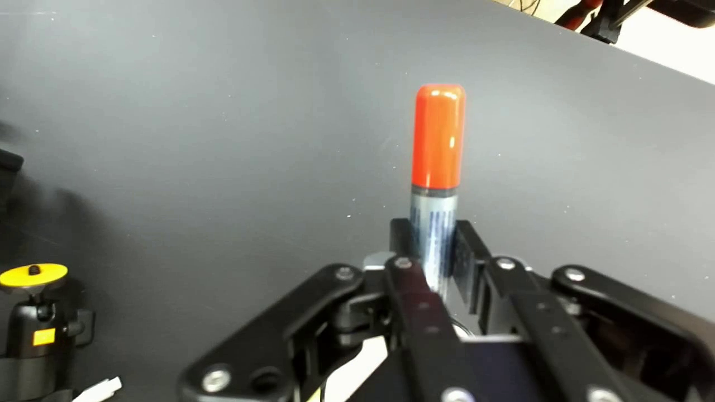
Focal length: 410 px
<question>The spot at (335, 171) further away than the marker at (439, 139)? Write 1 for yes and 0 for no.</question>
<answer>1</answer>
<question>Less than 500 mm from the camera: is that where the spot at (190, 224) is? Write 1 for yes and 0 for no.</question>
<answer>1</answer>
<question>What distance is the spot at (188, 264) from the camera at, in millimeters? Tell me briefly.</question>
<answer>About 298 mm from the camera.</answer>
